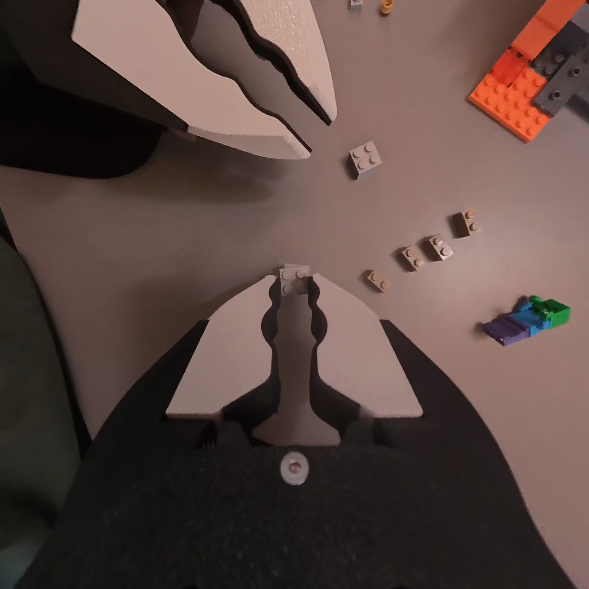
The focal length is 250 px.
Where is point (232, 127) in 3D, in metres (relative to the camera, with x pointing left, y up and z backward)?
(0.026, 0.071, -0.105)

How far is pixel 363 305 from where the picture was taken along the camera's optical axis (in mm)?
103

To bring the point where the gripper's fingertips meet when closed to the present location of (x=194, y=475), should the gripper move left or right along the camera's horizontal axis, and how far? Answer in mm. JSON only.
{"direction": "left", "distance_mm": 20}

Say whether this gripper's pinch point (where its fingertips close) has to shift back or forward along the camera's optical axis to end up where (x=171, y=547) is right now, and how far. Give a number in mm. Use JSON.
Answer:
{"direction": "back", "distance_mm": 104}

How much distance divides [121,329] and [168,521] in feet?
0.611

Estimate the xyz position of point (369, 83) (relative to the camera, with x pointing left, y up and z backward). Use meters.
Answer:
(-0.050, 0.142, -0.166)

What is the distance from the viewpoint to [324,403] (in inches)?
2.82

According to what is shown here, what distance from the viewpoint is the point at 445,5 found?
0.159 meters

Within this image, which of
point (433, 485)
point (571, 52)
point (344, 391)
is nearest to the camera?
point (433, 485)

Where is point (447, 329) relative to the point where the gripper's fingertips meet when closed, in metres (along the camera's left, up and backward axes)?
(-0.105, -0.032, -0.025)

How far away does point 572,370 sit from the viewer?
163mm

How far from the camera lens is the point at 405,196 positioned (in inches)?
6.59

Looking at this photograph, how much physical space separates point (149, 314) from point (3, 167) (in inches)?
6.39

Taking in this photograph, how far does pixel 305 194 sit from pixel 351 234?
4.3 centimetres

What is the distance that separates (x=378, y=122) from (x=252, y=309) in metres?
0.157

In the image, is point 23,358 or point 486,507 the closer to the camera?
point 486,507

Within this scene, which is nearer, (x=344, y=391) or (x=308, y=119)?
(x=344, y=391)

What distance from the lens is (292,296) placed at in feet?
0.584

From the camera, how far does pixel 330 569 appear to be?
3.8 cm

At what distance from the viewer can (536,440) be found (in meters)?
0.168

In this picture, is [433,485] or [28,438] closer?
[433,485]

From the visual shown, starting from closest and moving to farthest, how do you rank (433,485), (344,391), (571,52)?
(433,485), (344,391), (571,52)

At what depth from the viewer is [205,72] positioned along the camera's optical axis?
0.094 metres

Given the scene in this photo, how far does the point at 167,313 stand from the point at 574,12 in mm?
301

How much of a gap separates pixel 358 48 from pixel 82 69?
0.538 ft

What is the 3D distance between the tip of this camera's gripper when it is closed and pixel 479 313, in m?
0.129

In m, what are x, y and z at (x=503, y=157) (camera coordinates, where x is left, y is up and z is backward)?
(-0.136, 0.089, -0.161)
